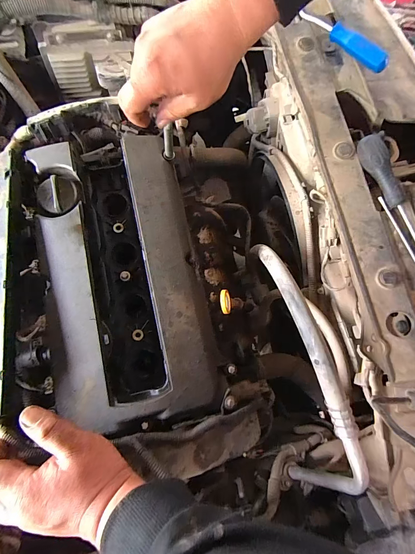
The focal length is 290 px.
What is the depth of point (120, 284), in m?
0.38
